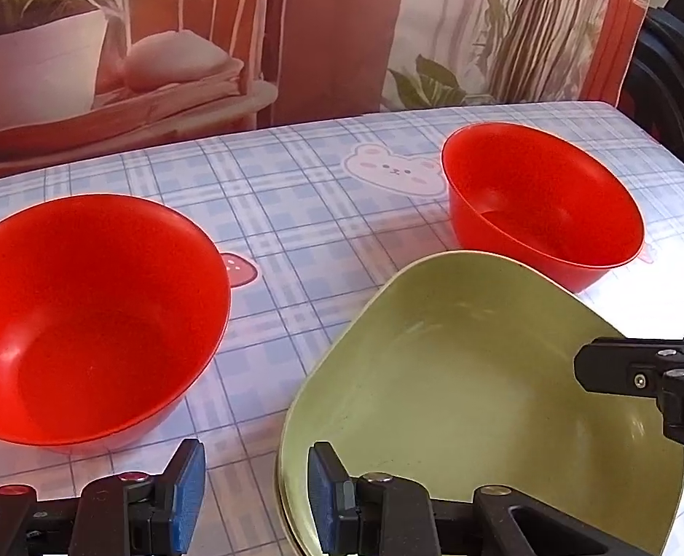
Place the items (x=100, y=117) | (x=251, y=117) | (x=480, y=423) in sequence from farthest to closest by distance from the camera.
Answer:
(x=251, y=117) > (x=100, y=117) > (x=480, y=423)

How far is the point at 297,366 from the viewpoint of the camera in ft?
0.768

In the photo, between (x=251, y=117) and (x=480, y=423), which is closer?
(x=480, y=423)

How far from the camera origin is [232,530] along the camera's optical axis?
0.590ft

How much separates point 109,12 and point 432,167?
0.262m

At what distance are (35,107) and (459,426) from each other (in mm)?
377

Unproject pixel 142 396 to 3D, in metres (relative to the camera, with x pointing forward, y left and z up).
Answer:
(0.205, 0.079, -0.047)

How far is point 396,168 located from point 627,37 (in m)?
0.498

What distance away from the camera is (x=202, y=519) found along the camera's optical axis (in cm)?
18.0

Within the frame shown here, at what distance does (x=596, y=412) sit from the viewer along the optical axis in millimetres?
204

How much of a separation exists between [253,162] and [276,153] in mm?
20

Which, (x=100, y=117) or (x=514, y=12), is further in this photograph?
(x=514, y=12)

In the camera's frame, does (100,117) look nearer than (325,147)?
No

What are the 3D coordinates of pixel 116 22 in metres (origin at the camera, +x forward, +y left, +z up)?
(0.359, 0.163, 0.199)

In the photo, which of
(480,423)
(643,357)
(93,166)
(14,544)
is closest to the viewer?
(14,544)

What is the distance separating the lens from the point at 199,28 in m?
0.401

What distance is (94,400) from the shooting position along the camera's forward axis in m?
0.200

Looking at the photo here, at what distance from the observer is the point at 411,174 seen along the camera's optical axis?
0.347 metres

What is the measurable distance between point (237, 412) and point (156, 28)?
319 mm

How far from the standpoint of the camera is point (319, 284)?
0.269 meters

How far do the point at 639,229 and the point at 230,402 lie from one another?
0.227 metres

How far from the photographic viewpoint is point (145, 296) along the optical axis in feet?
0.733

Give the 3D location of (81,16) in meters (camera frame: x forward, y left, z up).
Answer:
(0.338, 0.183, 0.200)
